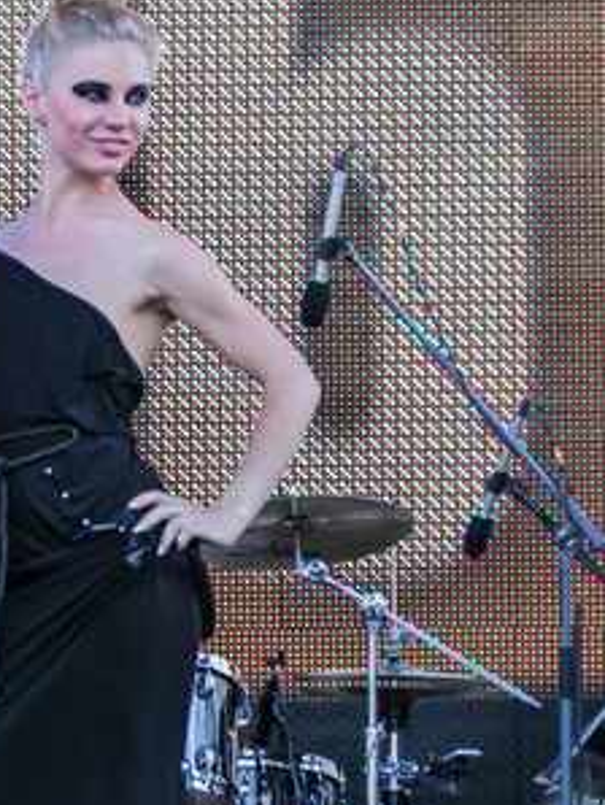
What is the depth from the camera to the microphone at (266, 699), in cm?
1296.9
